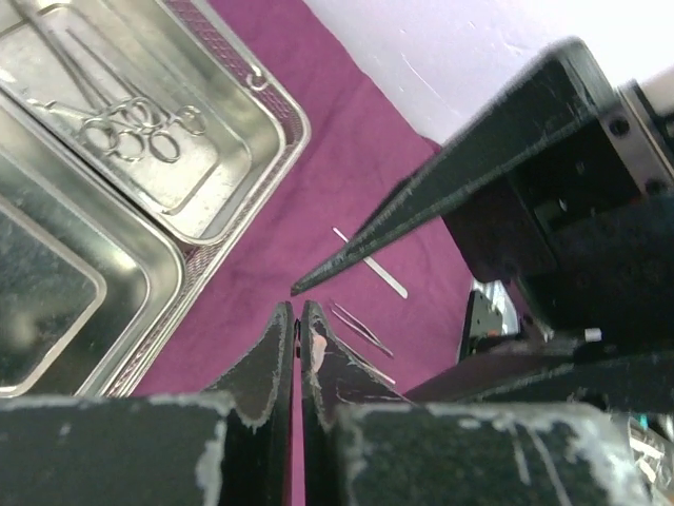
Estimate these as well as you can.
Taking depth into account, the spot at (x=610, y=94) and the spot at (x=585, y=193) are 4 cm apart.
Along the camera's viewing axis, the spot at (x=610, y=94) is 13 cm out.
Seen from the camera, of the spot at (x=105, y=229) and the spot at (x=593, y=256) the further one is the spot at (x=105, y=229).
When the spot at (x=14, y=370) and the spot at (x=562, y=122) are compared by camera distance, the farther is the spot at (x=14, y=370).
